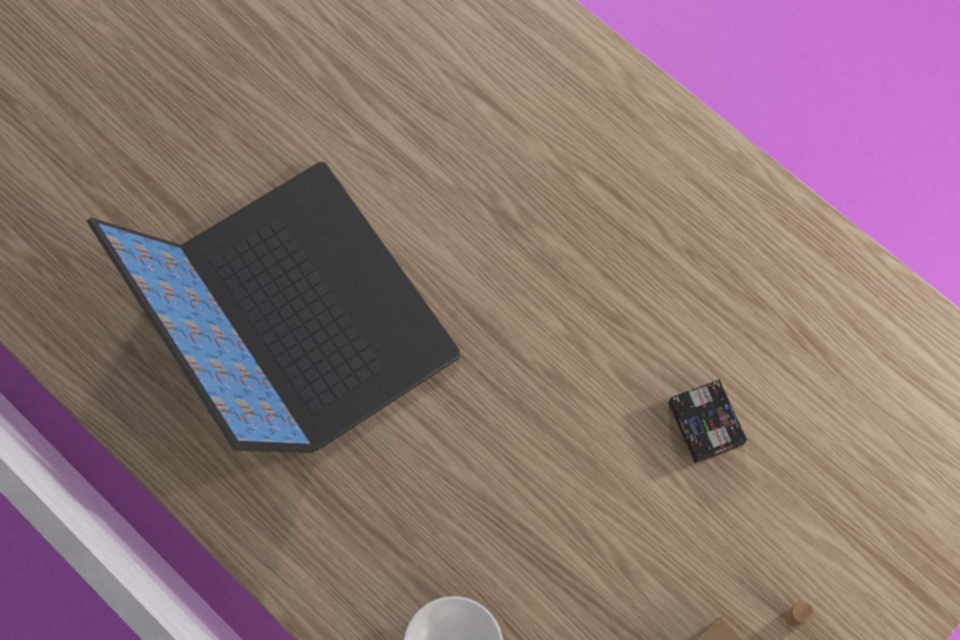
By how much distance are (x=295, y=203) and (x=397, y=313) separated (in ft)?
0.71

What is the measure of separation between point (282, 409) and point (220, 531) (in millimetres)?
174

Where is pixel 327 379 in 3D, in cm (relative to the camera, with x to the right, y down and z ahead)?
(-20.1, 7.9, 179.6)

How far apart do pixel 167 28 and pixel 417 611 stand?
3.018 feet

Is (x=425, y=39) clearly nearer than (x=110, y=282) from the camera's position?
No

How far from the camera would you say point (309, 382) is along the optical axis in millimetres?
1795

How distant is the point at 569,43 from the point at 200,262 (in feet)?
2.03

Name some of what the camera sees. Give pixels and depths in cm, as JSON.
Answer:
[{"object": "box", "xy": [707, 421], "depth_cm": 176.3}]

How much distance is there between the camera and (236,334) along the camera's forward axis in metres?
1.80

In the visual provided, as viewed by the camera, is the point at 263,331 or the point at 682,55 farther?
the point at 682,55

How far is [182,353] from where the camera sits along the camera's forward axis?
161.0cm

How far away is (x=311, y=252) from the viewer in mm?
1857

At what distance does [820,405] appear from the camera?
180.3 cm

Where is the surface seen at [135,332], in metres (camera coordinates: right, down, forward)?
(-0.464, 0.017, 1.830)

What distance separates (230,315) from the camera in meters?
1.83

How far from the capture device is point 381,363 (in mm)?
1805

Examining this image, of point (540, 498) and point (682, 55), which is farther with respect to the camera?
point (682, 55)

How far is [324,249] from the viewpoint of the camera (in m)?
1.86
